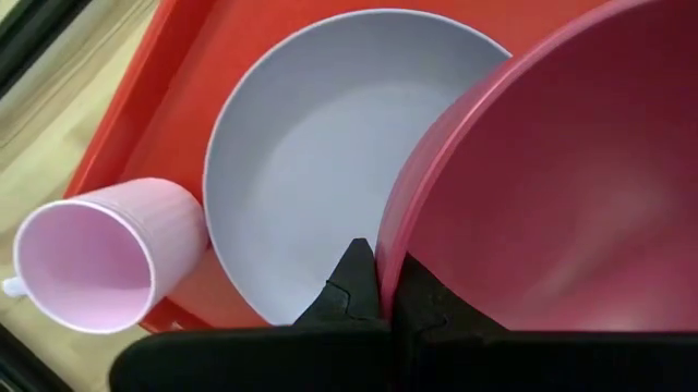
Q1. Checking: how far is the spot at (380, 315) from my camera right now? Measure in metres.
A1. 0.063 metres

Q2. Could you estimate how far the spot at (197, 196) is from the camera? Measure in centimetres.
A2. 28.4 centimetres

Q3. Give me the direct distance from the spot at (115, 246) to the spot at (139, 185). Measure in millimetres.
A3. 60 millimetres

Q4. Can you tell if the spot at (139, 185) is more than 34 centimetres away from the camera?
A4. No

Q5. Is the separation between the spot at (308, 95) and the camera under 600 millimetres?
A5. Yes

